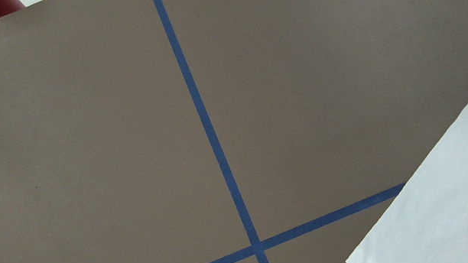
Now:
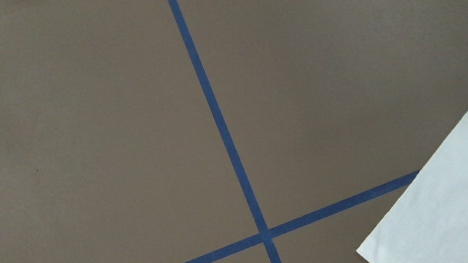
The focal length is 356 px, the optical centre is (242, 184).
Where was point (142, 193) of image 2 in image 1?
[138, 207]
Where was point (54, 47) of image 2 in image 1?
[53, 68]
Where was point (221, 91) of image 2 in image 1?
[213, 108]
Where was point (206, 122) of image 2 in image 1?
[199, 138]
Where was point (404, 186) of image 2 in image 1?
[391, 198]
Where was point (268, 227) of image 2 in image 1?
[260, 239]
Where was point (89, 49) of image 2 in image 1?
[87, 69]
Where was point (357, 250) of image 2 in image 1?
[346, 261]
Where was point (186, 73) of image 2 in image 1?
[179, 91]
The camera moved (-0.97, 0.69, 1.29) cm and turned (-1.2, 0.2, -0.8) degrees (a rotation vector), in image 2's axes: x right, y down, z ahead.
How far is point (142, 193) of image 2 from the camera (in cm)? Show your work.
In image 1: (138, 207)
Lens distortion: small
Corrected for the turn = (138, 207) rotated by (1.2, -0.2, 0.8) degrees = (137, 198)
Shift in x = 137 - 142 = -5 px, too small to triangulate
Estimated depth: about 38.1 cm
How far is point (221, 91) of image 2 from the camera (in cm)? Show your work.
In image 1: (213, 108)
Lens distortion: small
Corrected for the turn = (213, 108) rotated by (1.2, -0.2, 0.8) degrees = (213, 100)
Shift in y = 100 - 91 = 9 px, too small to triangulate
Estimated depth: about 39.7 cm
